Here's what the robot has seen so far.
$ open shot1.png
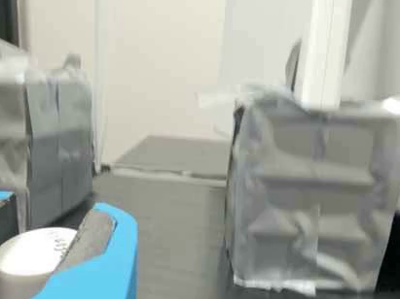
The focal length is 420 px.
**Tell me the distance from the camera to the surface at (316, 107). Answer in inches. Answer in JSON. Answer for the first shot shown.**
{"estimate_in": 9.3}

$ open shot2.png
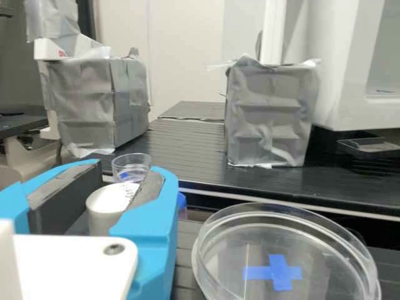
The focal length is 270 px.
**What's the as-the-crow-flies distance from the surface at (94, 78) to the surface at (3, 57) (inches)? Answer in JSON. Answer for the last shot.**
{"estimate_in": 10.3}

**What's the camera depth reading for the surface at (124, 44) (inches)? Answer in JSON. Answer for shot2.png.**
{"estimate_in": 46.7}

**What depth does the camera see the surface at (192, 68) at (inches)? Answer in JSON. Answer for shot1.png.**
{"estimate_in": 43.6}

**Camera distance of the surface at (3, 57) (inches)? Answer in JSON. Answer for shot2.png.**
{"estimate_in": 18.6}

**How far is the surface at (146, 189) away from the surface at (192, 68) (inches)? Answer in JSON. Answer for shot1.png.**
{"estimate_in": 28.3}

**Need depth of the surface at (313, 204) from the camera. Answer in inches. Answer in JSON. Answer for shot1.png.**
{"estimate_in": 9.9}

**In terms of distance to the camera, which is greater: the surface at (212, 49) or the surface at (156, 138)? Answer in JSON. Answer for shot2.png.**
{"estimate": "surface at (212, 49)"}

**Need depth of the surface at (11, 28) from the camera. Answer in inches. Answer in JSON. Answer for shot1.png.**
{"estimate_in": 44.0}

